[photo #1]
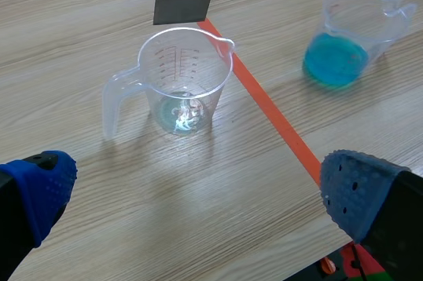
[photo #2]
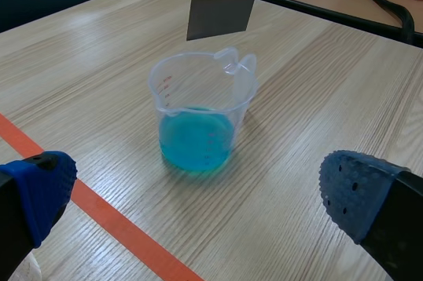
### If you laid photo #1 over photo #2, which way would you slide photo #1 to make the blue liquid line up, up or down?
down

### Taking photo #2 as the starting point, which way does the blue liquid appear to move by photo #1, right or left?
right

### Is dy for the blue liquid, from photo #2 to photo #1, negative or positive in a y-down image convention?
negative

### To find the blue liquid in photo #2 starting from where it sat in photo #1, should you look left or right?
left

